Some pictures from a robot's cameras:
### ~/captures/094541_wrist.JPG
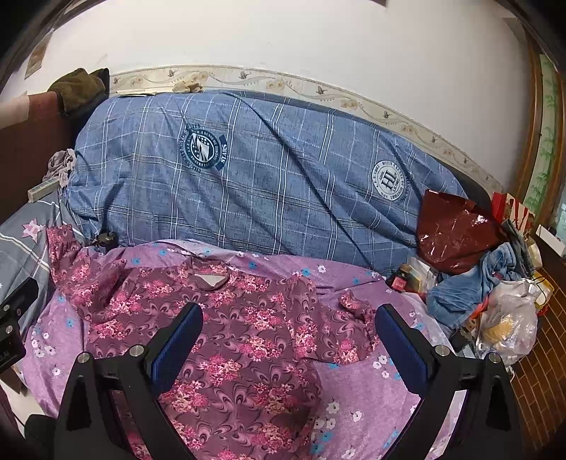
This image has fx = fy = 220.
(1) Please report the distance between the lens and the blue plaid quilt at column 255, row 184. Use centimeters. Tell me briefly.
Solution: Depth: 54.5 centimeters.
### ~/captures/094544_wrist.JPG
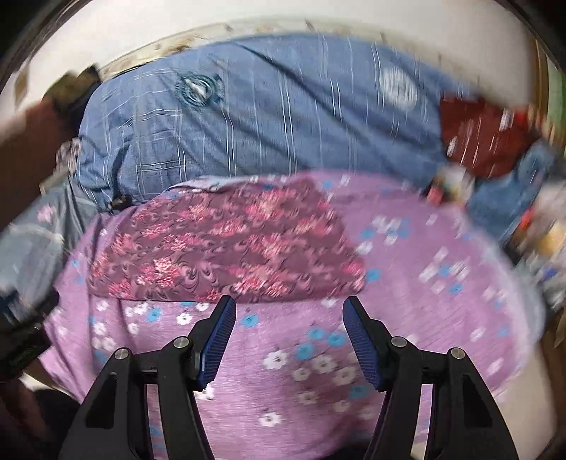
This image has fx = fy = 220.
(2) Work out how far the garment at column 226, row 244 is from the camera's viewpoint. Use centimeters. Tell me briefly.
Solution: Around 32.5 centimeters.
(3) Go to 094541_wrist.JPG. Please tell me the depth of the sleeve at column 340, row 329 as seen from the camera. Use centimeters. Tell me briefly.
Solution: The depth is 41.0 centimeters.
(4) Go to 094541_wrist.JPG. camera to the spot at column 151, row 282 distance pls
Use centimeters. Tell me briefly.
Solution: Close to 41.2 centimeters.
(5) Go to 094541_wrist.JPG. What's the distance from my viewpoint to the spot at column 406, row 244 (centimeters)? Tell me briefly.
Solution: Roughly 64.7 centimeters from the viewpoint.
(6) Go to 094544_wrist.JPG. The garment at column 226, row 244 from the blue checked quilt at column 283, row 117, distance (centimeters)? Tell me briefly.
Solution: Just about 34.6 centimeters.
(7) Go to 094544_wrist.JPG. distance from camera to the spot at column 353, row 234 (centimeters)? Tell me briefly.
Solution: Depth: 37.5 centimeters.
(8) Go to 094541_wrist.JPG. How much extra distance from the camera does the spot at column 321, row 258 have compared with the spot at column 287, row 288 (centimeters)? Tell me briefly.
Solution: Close to 11.0 centimeters.
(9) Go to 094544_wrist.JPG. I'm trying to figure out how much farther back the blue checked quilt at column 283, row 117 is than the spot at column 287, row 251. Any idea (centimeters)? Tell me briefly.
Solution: It's 15.0 centimeters farther away.
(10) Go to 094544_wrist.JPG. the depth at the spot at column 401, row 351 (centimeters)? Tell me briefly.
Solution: Roughly 6.7 centimeters from the viewpoint.
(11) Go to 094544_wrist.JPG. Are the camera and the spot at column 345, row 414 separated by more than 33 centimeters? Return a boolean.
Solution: false
